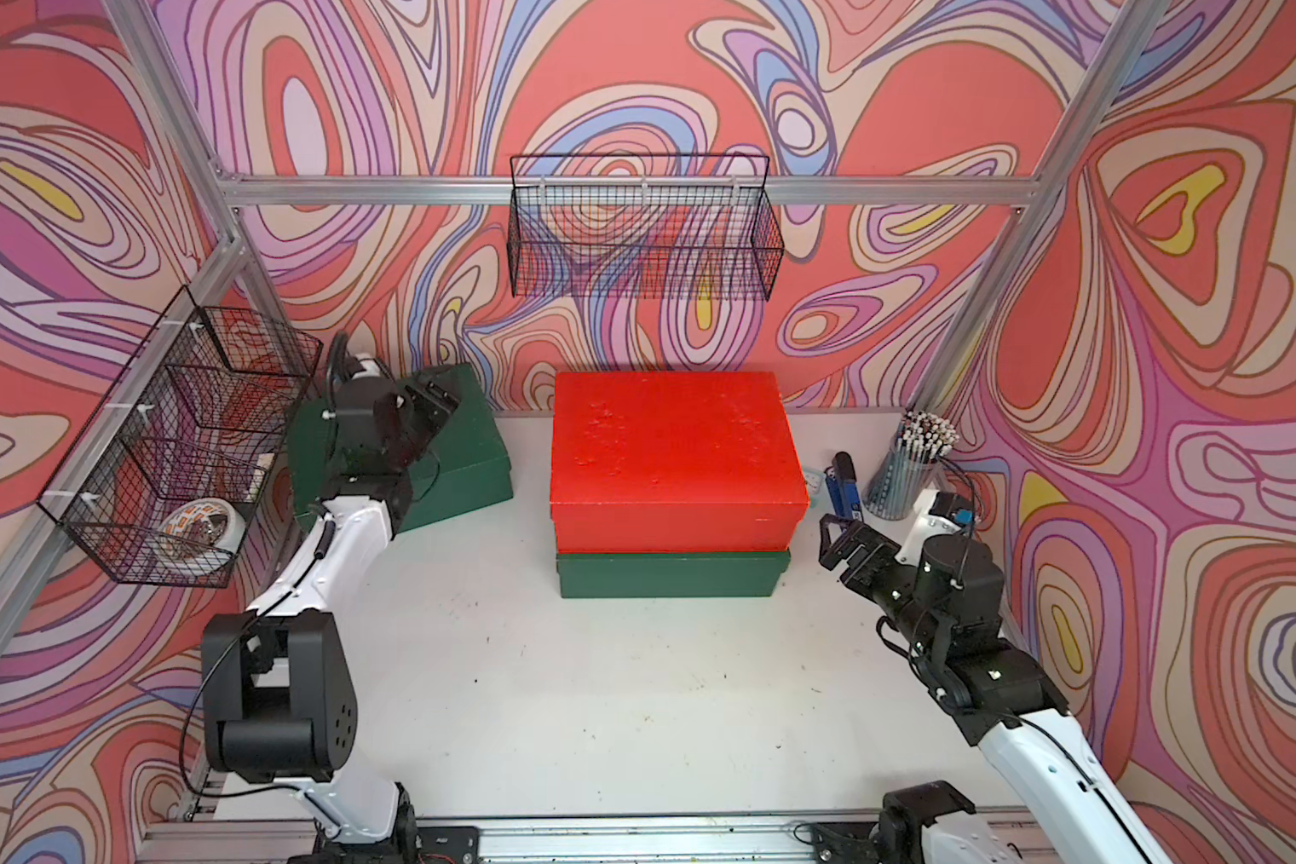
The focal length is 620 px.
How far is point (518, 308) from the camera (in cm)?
109.5
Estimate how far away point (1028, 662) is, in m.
0.544
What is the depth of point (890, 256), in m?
1.024
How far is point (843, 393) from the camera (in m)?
1.251
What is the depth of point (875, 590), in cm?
67.3
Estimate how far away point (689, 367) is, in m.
1.188
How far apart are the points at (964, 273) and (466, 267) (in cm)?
82.7
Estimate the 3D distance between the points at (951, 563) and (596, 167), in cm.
71.6
